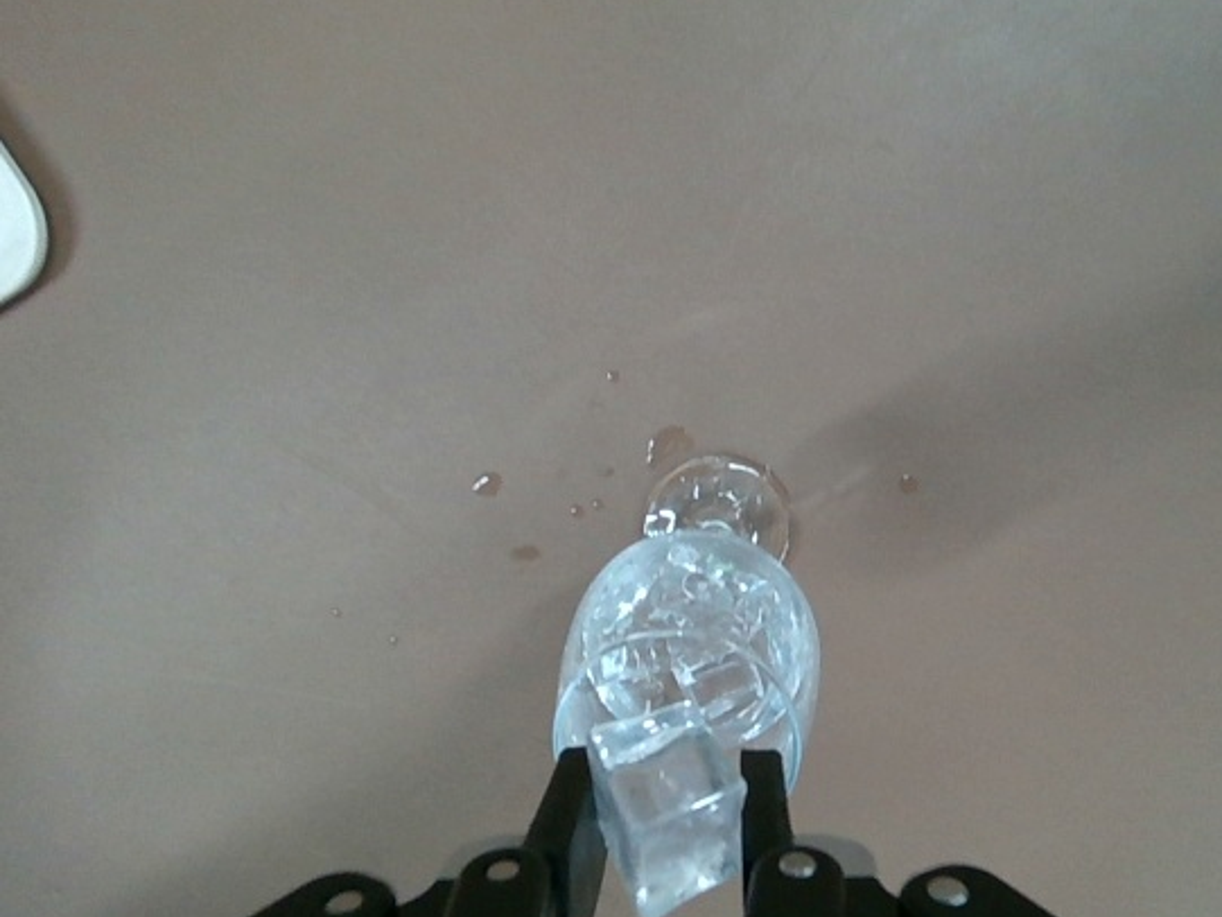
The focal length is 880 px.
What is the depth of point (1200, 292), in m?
0.376
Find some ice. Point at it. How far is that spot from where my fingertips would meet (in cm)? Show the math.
Where the fingertips would meet: at (670, 796), depth ≈ 16.4 cm
Ice: at (669, 789), depth ≈ 14.7 cm
Ahead = object depth − fingertip depth = 14.7 − 16.4 = -1.7 cm
Right of the fingertips ≈ 0.1 cm
Down from the fingertips ≈ -0.7 cm
Distance = √(ahead² + right² + down²) = √((-1.7)² + 0.1² + (-0.7)²) = 1.8 cm
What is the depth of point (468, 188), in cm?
38.2
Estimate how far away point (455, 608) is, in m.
0.427
